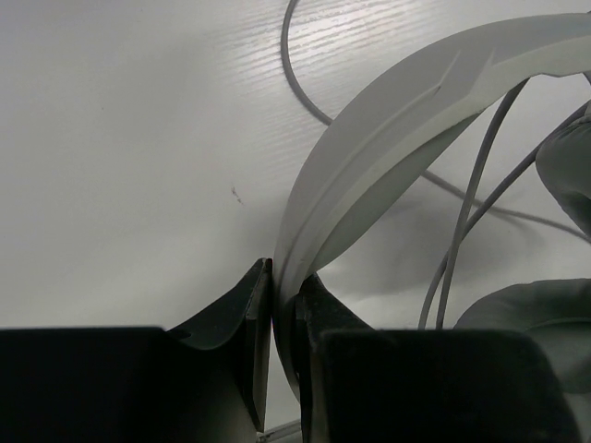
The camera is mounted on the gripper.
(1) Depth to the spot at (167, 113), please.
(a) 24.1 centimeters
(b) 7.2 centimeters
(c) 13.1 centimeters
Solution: a
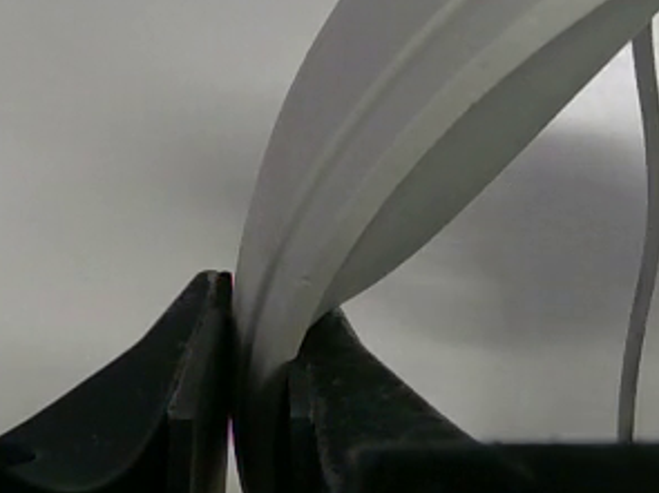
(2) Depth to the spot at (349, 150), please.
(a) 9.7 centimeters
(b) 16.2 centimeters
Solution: a
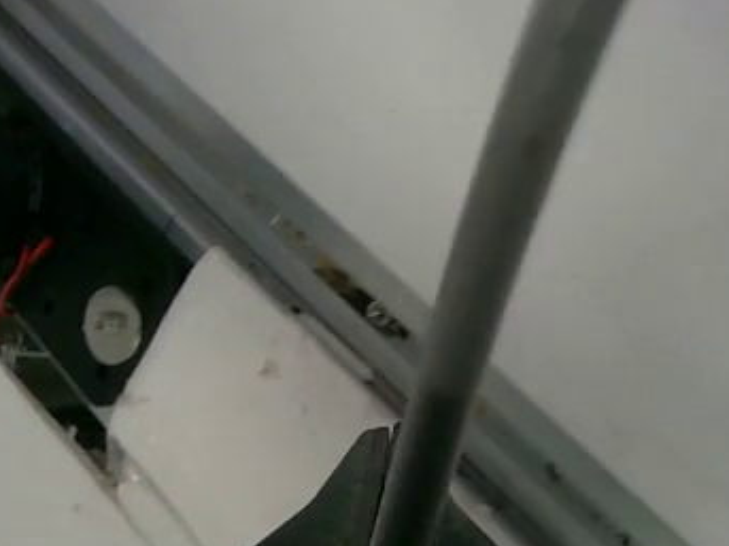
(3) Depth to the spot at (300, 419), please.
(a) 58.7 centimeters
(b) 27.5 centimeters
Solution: b
